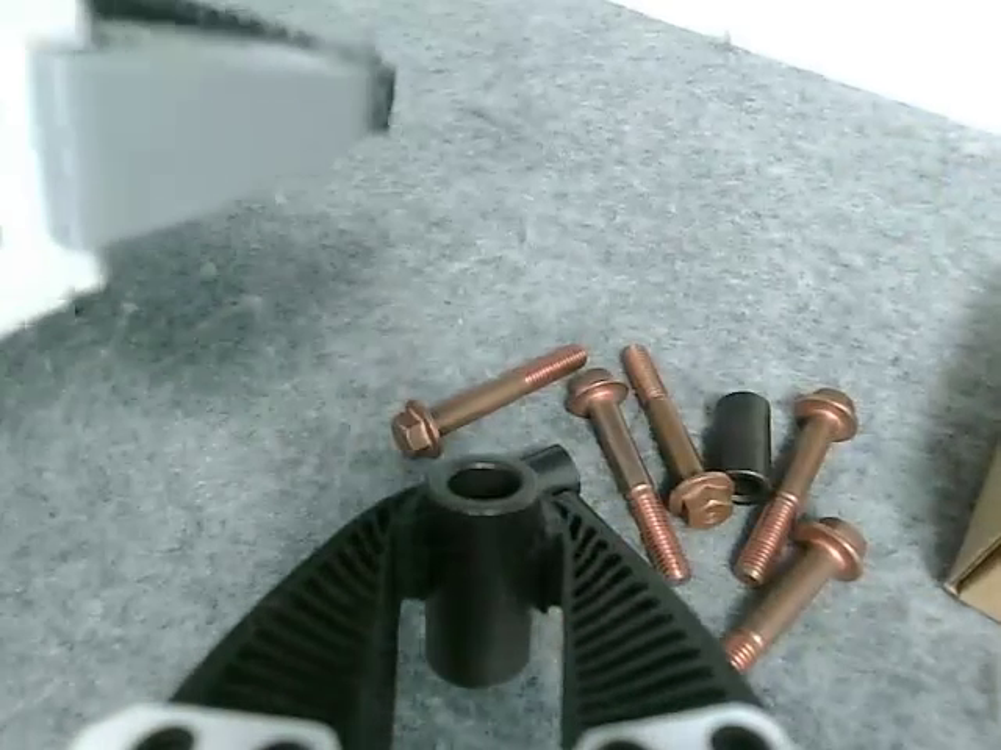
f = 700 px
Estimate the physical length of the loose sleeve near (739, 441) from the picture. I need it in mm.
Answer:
About 36 millimeters, I think.
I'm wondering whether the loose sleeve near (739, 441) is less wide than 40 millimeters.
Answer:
yes
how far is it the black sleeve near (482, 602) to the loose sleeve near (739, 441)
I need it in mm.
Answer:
About 127 millimeters.
